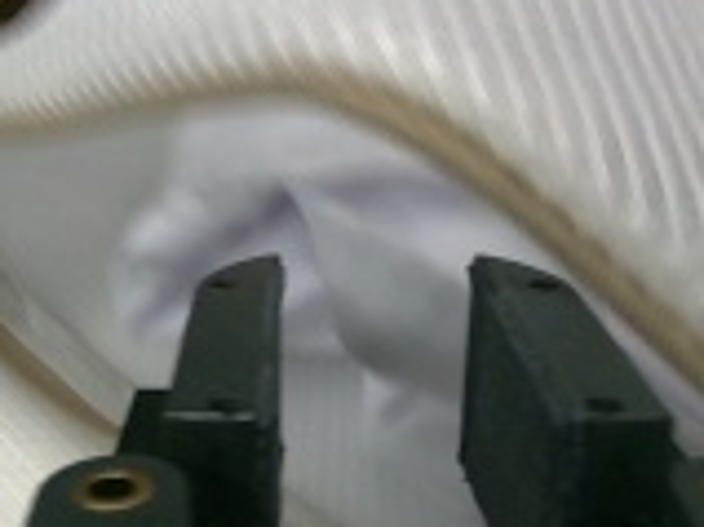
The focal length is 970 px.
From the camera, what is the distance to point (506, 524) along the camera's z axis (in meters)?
0.087

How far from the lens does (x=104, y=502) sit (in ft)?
0.220

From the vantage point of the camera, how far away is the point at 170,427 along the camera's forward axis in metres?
0.074

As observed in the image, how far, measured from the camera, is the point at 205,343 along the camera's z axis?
3.41 inches

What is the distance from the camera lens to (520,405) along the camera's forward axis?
0.272ft

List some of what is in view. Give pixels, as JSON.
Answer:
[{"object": "white cloth", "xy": [290, 219]}]

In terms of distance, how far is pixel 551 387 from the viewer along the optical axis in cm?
7.7

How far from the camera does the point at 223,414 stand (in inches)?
2.94

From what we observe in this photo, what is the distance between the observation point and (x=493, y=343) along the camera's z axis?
0.300ft

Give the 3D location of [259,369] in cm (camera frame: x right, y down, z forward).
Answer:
(-0.8, 0.9, 8.1)
